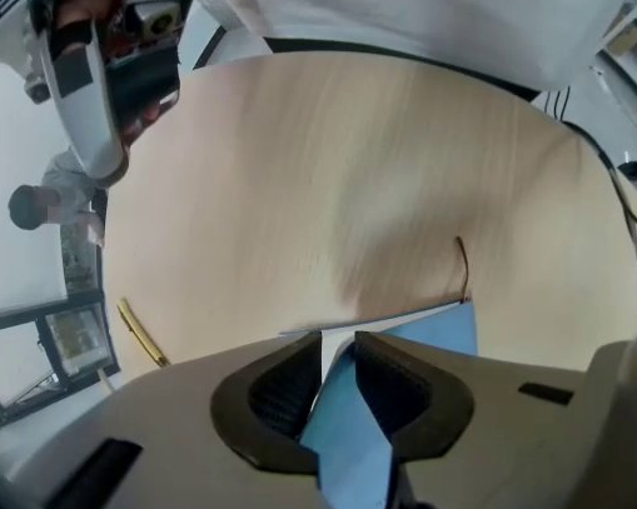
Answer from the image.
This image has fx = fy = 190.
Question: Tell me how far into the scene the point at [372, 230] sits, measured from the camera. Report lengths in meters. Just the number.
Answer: 0.125

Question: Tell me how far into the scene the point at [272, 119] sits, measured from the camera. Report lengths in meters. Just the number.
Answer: 0.142

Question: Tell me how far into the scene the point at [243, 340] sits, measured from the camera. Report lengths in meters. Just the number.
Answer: 0.169

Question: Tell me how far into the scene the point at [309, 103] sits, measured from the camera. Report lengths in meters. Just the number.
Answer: 0.130

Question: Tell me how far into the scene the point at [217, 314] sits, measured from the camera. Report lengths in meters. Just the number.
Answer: 0.176

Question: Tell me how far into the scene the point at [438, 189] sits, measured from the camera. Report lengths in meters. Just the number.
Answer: 0.108

